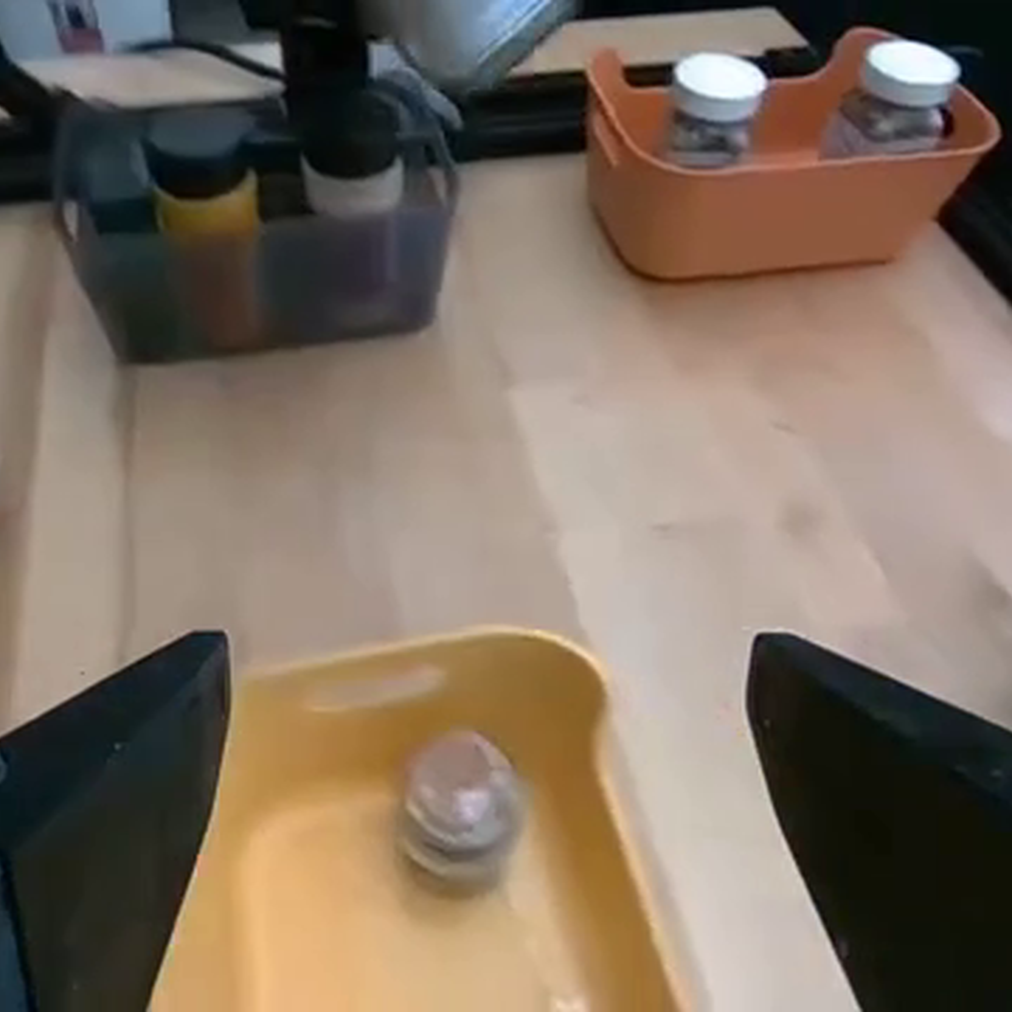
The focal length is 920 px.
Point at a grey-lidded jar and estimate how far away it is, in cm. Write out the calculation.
Position in the image: (889, 122)
Edges: (849, 94), (945, 117)
Apparent size = √((945 - 849)² + (117 - 94)²) = 99 px
True size ≈ 4.9 cm
Depth = focal length · true size / apparent size = 920 · 4.9 / 99 = 45.5 cm
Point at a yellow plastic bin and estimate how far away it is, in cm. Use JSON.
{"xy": [316, 931], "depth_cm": 30.7}
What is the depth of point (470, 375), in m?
0.477
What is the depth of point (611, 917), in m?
0.289
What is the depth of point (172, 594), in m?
0.393
